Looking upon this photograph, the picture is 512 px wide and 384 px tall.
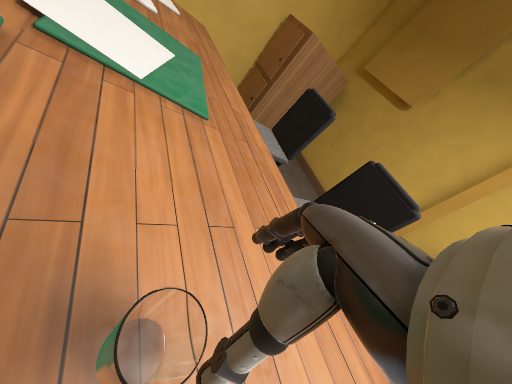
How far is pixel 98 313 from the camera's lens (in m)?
0.206

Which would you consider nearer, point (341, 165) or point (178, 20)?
point (178, 20)

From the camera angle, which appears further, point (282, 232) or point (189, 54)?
point (189, 54)

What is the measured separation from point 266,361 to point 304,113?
1.729m

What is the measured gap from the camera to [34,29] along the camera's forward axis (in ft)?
1.256

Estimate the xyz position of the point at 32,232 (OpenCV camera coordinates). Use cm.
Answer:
(-23.8, 4.3, 21.1)

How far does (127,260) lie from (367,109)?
3.439m

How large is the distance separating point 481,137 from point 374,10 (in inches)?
92.48

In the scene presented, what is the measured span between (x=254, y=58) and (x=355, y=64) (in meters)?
1.613

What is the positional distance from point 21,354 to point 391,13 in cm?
438.2

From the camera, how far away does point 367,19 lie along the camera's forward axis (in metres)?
2.970

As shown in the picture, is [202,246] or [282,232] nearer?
[282,232]

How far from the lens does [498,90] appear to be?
1.999 m

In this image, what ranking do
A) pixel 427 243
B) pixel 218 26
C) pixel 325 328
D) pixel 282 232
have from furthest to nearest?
1. pixel 218 26
2. pixel 427 243
3. pixel 325 328
4. pixel 282 232

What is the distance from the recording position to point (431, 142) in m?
2.311

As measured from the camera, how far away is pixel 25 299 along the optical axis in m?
0.181

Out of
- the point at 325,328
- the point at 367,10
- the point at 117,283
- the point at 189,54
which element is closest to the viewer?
the point at 117,283

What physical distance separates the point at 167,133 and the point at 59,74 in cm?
19.6

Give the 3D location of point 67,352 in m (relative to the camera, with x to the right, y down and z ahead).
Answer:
(-0.170, 0.145, 0.178)

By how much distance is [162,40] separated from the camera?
2.415ft

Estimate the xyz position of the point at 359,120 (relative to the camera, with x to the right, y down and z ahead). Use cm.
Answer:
(154.4, -106.6, 294.4)

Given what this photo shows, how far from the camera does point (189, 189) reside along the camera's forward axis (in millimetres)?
394

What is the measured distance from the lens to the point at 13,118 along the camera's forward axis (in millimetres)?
265
